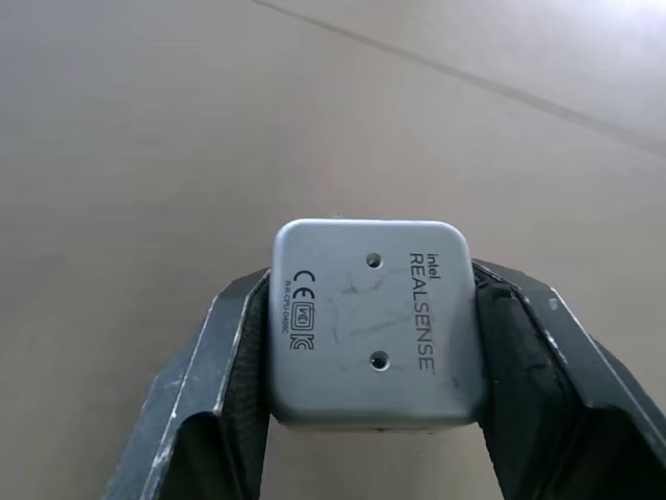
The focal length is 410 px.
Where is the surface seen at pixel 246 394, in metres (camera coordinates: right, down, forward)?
(-0.013, 0.024, 0.067)

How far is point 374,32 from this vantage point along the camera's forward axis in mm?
202

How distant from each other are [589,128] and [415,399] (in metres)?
0.21

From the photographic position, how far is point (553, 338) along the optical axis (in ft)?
0.21

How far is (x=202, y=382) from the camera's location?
0.06m

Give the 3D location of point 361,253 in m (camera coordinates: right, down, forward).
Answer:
(0.008, 0.001, 0.088)

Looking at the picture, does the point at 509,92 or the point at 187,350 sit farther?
the point at 509,92

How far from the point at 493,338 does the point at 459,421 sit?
0.054 ft

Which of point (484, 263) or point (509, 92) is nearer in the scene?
point (484, 263)

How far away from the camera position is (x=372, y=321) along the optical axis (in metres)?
0.08

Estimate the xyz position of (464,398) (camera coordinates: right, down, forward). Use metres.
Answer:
(0.025, 0.027, 0.075)

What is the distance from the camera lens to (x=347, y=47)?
19.0 centimetres

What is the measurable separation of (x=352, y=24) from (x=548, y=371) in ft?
0.63

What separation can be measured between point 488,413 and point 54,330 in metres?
0.10

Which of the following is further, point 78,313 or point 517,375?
point 78,313

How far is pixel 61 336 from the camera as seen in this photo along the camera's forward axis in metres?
0.10

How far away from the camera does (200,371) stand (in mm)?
62

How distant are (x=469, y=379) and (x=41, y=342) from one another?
3.83 inches

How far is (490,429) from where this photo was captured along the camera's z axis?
78 millimetres

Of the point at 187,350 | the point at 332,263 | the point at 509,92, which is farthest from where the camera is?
the point at 509,92

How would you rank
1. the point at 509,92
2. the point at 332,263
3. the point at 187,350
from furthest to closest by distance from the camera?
1. the point at 509,92
2. the point at 332,263
3. the point at 187,350

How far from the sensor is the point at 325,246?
8.9cm
